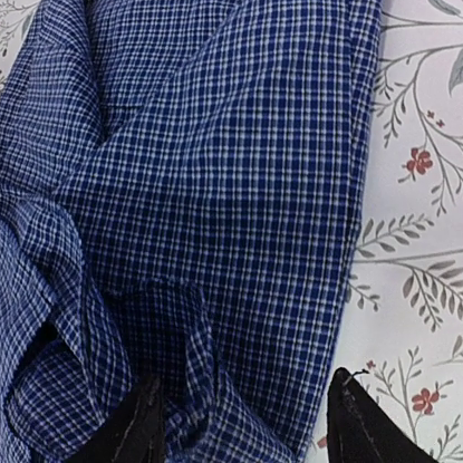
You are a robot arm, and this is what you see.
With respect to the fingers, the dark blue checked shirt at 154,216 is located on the left.
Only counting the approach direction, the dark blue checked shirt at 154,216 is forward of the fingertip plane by 10 cm.
